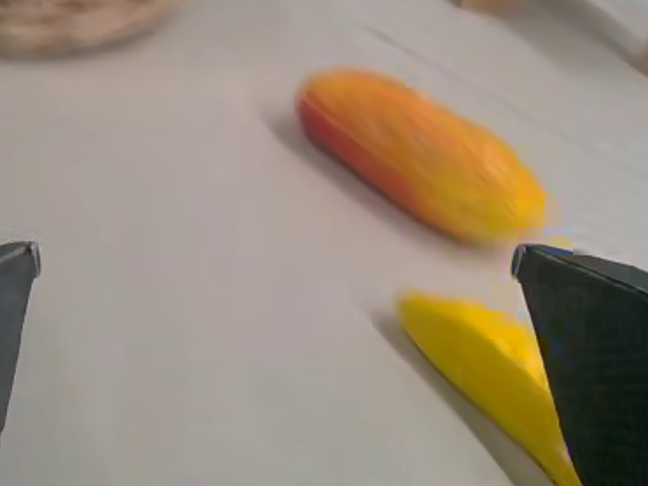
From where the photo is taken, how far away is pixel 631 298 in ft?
0.259

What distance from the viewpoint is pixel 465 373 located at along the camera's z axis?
0.788 ft

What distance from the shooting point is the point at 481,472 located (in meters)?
0.225

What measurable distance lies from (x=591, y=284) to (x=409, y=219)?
0.217 metres

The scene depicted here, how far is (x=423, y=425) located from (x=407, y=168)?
4.32 inches

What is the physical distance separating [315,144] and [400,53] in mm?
143

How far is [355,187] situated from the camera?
30.7cm

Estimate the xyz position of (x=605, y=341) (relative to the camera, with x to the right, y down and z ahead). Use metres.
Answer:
(0.032, 0.011, 0.084)

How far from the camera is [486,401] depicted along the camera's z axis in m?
0.238

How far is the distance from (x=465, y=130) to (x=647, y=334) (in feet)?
0.760

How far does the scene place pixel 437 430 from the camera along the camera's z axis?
0.758ft

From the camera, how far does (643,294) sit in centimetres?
7.8

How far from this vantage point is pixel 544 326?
10.0 centimetres

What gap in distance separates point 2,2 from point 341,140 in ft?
0.483

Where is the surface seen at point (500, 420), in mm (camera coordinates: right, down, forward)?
(57, 58, 237)

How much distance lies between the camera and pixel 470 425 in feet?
0.779

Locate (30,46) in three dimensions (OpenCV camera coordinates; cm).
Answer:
(-11.9, -8.0, 26.4)

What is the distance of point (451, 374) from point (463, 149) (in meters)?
0.099
